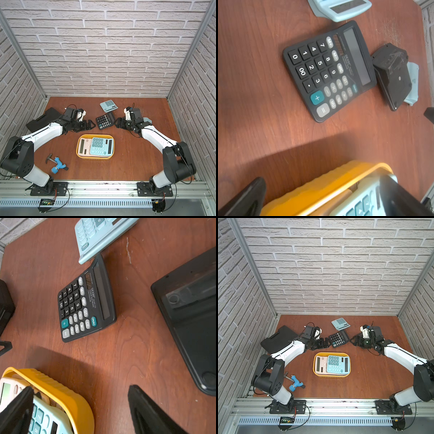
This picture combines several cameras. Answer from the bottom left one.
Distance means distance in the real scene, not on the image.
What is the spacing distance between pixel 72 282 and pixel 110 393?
214 millimetres

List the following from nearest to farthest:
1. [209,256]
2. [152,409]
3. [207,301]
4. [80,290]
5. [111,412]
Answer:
1. [152,409]
2. [207,301]
3. [209,256]
4. [111,412]
5. [80,290]

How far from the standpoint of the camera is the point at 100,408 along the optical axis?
0.702 ft

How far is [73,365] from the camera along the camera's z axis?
0.811ft

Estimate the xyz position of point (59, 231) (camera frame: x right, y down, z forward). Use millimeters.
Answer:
(-140, -257, 326)

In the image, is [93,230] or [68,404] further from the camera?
[93,230]

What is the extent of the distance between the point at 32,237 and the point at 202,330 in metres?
0.536

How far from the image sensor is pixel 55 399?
176mm

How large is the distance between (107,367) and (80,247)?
232 mm

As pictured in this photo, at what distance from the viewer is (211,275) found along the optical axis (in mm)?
148

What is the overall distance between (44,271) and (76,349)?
247 millimetres

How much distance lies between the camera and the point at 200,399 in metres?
0.172

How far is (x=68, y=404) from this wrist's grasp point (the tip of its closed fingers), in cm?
11.4

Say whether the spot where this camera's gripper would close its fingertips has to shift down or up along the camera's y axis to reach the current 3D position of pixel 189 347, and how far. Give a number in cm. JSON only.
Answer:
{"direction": "up", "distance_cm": 2.7}

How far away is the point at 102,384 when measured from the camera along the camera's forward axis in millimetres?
218

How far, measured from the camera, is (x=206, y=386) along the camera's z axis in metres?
0.149

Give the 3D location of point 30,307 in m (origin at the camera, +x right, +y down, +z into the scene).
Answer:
(-0.243, -0.056, 0.338)

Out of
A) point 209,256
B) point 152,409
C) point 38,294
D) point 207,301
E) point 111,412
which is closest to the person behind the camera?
point 152,409

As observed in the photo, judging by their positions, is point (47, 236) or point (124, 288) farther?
point (47, 236)

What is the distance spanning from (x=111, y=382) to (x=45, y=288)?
285 millimetres

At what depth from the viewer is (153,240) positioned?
0.714 feet

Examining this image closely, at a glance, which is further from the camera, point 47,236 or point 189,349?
point 47,236

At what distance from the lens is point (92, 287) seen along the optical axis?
220mm

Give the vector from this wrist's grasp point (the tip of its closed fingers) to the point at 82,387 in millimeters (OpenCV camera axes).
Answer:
(-30, 62, 138)

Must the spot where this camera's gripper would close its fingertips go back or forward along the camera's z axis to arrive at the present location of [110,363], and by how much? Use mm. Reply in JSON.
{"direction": "forward", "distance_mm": 124}

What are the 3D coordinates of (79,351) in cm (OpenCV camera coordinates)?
(-6.0, 5.0, 24.5)

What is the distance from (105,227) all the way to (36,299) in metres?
0.253
